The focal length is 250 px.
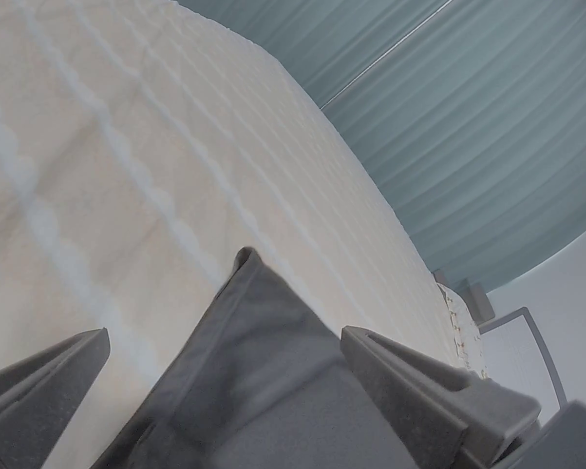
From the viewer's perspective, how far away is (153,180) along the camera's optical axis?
0.535 ft

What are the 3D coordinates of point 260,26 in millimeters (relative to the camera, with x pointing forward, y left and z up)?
(1314, 134, 1331)

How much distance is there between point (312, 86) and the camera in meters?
1.419

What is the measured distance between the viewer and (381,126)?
56.82 inches

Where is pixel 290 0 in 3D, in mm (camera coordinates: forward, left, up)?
(1208, -80, 1429)

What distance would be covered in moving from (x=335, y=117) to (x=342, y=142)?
1.423 feet

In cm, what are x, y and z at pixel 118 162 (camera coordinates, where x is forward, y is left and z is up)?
(14.2, 11.8, 4.9)

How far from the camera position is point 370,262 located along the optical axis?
1.638 ft

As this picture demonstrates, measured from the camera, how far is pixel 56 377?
0.047m

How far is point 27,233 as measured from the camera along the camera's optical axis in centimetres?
7.9

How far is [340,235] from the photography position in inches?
17.14

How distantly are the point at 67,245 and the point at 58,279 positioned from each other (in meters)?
0.020

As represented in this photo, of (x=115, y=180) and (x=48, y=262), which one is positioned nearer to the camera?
(x=48, y=262)

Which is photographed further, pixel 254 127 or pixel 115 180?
pixel 254 127

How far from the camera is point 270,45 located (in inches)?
53.37

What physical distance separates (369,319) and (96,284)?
1.165ft

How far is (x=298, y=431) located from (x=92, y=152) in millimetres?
239

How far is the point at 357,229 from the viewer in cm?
54.3

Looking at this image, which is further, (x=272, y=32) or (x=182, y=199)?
(x=272, y=32)

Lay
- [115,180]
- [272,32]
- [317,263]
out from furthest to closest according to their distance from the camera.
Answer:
[272,32] → [317,263] → [115,180]

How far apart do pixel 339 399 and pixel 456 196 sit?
169.2cm

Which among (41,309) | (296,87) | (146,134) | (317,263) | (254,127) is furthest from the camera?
(296,87)

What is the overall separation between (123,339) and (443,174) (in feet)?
5.793
